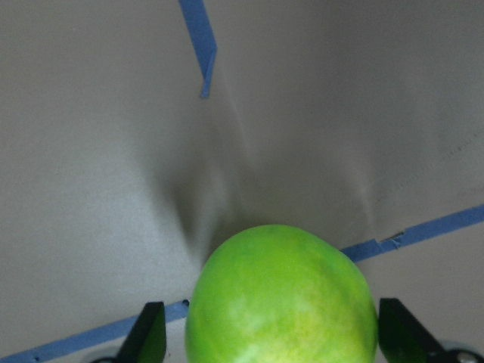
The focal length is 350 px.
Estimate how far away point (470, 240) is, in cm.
18.6
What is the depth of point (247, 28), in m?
0.152
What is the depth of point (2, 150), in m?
0.159
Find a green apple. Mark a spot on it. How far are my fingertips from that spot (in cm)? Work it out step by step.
Where the fingertips would meet: pixel (269, 308), depth ≈ 16.0 cm
Green apple: pixel (280, 298), depth ≈ 12.2 cm
Ahead = object depth − fingertip depth = 12.2 − 16.0 = -3.8 cm
Right of the fingertips ≈ 0.1 cm
Down from the fingertips ≈ -1.7 cm
Distance = √(ahead² + right² + down²) = √((-3.8)² + 0.1² + (-1.7)²) = 4.2 cm
